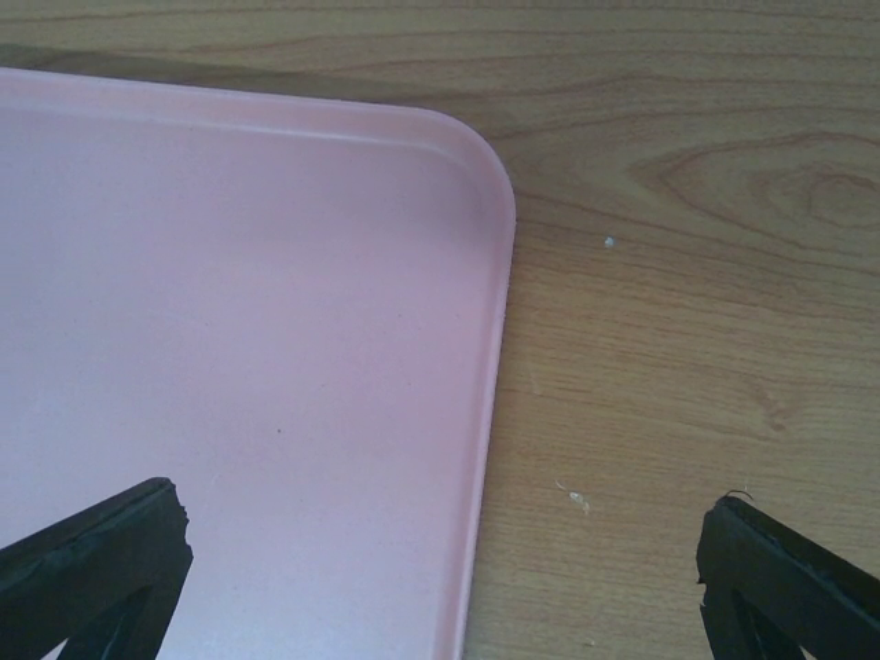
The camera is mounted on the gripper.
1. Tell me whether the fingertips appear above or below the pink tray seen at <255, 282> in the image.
below
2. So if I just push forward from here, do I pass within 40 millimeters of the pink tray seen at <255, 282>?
no
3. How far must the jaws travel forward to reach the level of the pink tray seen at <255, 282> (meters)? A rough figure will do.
0.10
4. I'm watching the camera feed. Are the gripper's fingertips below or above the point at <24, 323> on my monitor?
below
